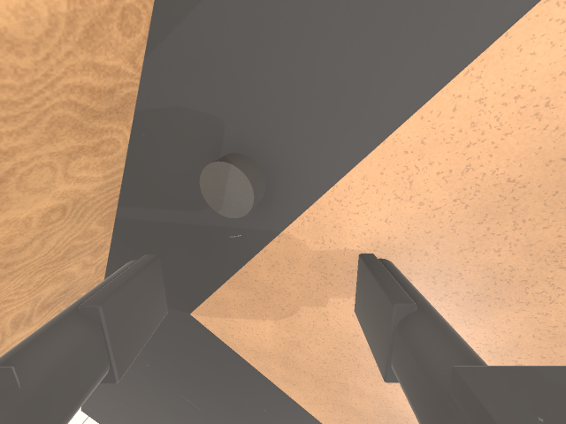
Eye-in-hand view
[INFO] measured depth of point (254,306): 0.14 m
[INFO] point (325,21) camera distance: 0.07 m
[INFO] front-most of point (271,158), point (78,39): point (271,158)
